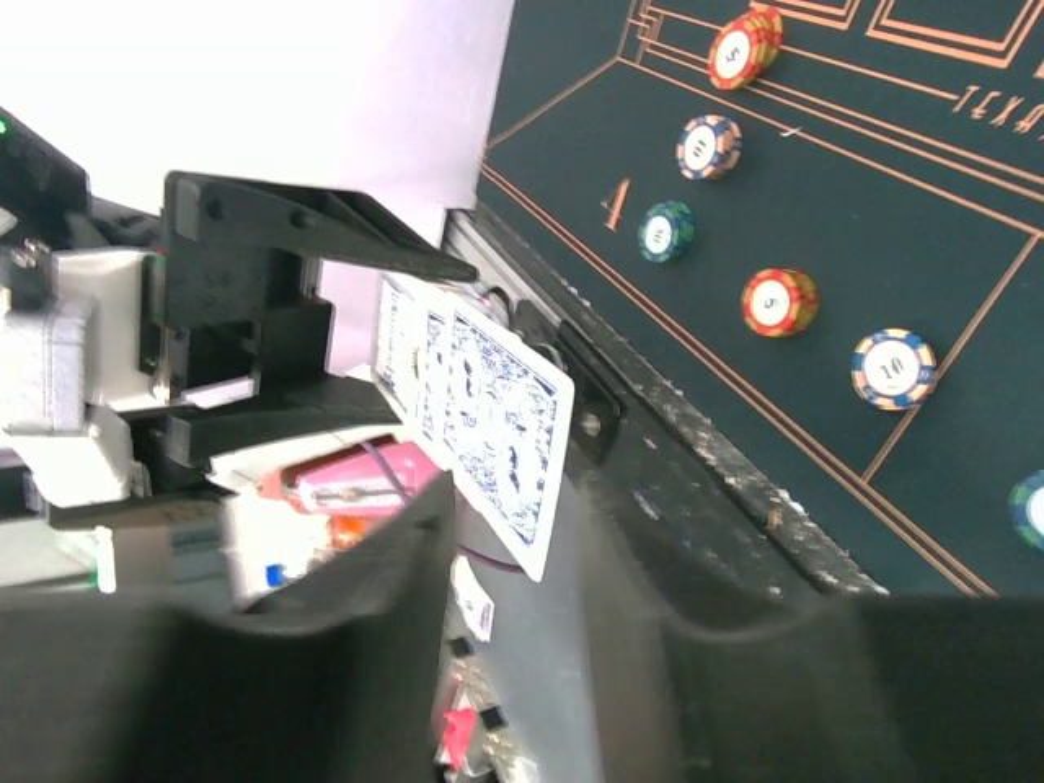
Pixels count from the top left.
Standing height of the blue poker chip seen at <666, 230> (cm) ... 1.8
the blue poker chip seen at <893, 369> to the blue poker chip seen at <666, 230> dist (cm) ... 19.2
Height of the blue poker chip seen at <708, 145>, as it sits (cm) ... 2.2
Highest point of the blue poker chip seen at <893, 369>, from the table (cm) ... 1.8
